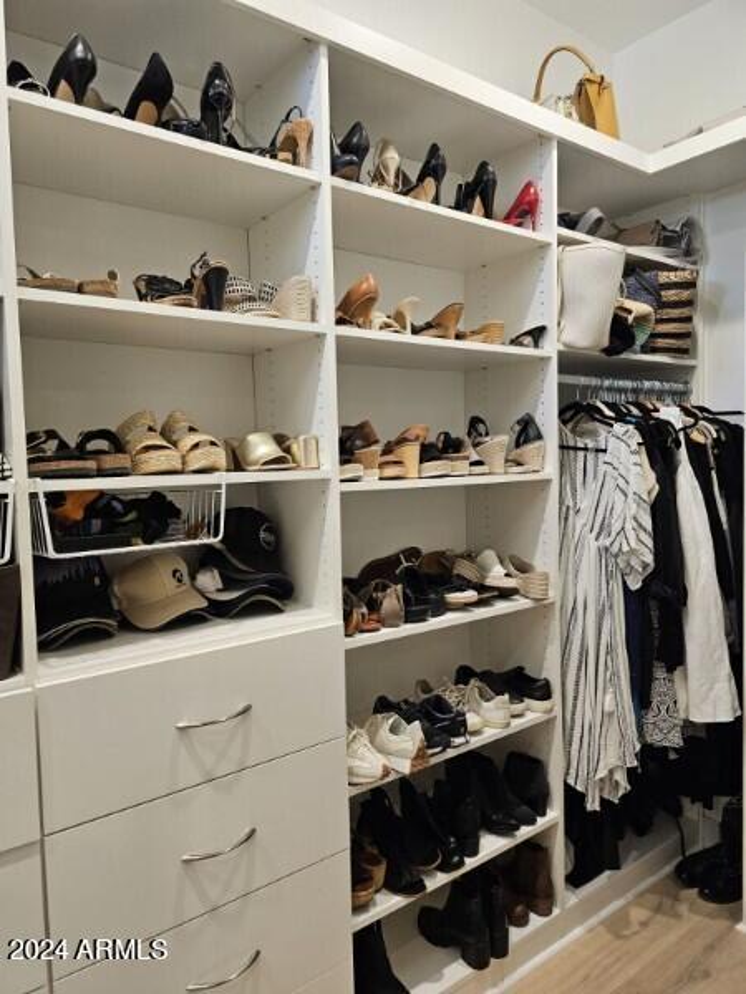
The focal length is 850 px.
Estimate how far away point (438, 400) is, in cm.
244.2
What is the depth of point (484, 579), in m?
2.257
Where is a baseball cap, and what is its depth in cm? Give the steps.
Pixel: (156, 590)
Edges: (115, 592), (196, 590)
Apparent size = √((196 − 115)² + (592 − 590)²) = 81 px
Real size ≈ 16.9 cm
Depth = focal length × real size ÷ apparent size = 850 × 16.9 ÷ 81 = 177.3 cm
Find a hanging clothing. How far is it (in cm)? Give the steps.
Pixel: (600, 603)
Edges: (597, 809), (604, 434)
Apparent size = √((604 − 597)² + (809 − 434)²) = 375 px
Real size ≈ 99.2 cm
Depth = focal length × real size ÷ apparent size = 850 × 99.2 ÷ 375 = 224.9 cm
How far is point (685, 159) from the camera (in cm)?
238.6
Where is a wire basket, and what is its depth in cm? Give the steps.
Pixel: (176, 535)
Edges: (32, 532), (224, 512)
Apparent size = √((224 − 32)² + (532 − 512)²) = 193 px
Real size ≈ 42.1 cm
Depth = focal length × real size ÷ apparent size = 850 × 42.1 ÷ 193 = 185.4 cm
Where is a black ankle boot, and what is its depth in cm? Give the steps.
Pixel: (730, 860)
Edges: (718, 903), (736, 797)
Apparent size = √((736 − 718)² + (903 − 797)²) = 108 px
Real size ≈ 31.1 cm
Depth = focal length × real size ÷ apparent size = 850 × 31.1 ÷ 108 = 244.8 cm
